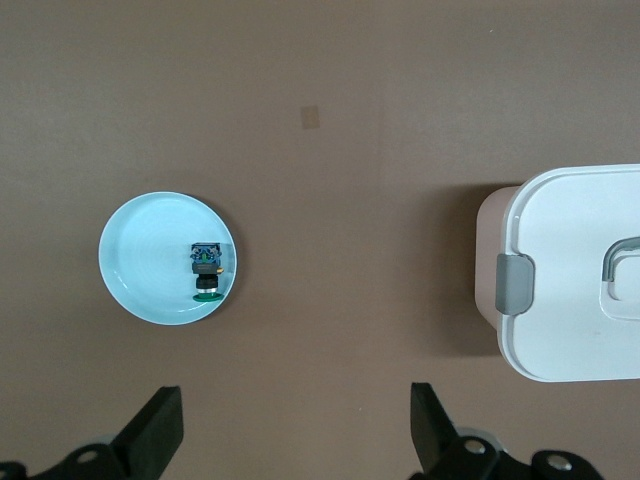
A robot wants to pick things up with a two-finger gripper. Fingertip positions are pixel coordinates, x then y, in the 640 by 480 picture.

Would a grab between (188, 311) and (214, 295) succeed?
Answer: No

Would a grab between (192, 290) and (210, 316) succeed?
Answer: Yes

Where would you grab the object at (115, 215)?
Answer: [[190, 289], [209, 320]]

